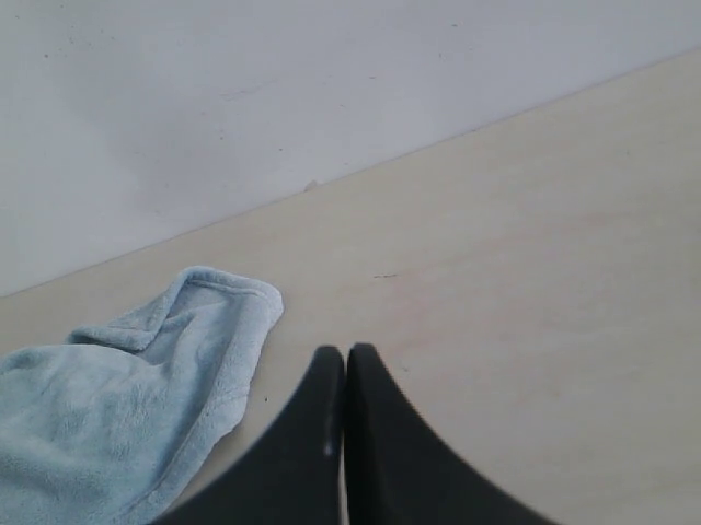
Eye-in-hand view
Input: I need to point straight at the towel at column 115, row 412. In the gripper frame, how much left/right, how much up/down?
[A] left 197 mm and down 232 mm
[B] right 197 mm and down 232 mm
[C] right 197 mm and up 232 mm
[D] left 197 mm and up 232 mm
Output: A
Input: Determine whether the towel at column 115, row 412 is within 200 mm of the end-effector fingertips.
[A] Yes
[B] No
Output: B
